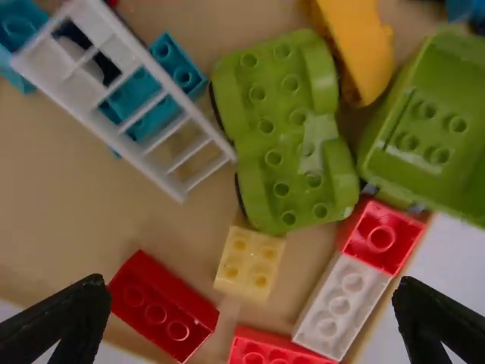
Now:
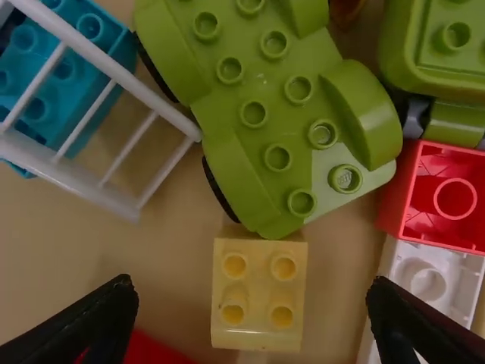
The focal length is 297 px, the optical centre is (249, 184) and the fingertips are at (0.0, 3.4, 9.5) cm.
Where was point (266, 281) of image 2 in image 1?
[255, 259]
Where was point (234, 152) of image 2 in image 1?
[255, 177]
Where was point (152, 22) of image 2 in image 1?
[224, 84]
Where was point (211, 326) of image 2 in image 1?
[216, 275]
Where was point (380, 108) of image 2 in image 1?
[350, 175]
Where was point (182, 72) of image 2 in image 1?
[234, 119]
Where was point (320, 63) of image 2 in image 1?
[324, 135]
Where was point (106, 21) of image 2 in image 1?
[194, 74]
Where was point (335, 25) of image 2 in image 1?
[341, 109]
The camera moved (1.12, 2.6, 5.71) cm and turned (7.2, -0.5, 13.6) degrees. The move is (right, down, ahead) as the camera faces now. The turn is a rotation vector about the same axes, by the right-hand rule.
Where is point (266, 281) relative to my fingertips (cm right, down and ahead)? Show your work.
In image 1: (255, 259)
Lens distortion: small, but there's too little parallax to triangulate reliably
Depth ≈ 10.3 cm
Right of the camera = (x - centre x) · depth / focal length = (266 - 249) · 10.3 / 297 = 0.6 cm
Down from the camera = (y - centre y) · depth / focal length = (281 - 184) · 10.3 / 297 = 3.4 cm
From the fingertips = (right, down, depth) - fingertips = (0.6, 3.4, 10.3) - (0.0, 3.4, 9.5) = (0.6, 0.0, 0.8) cm
Between the fingers? maybe
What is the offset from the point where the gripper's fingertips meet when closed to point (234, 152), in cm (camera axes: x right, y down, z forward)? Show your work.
In image 1: (255, 177)
Lens distortion: small
Corrected for the turn = (255, 177) rotated by (-7.2, 0.5, -13.6) degrees = (260, 213)
Shift in y = 213 - 152 = 61 px
Pixels from centre = 213 - 184 = 29 px
Depth = (focal length · move down - pixels from centre · move ahead) / shift = (297 · 2.6 - 29 · 5.71) / 61 = (772.2 - 165.59) / 61 = 606.61 / 61 = 9.9 cm
Right of the camera = (x - centre x) · depth / focal length = (234 - 249) · 9.9 / 297 = -0.5 cm
Down from the camera = (y - centre y) · depth / focal length = (152 - 184) · 9.9 / 297 = -1.1 cm
From the fingertips = (right, down, depth) - fingertips = (-0.5, -1.1, 9.9) - (0.0, 3.4, 9.5) = (-0.5, -4.5, 0.4) cm
Between the fingers? no
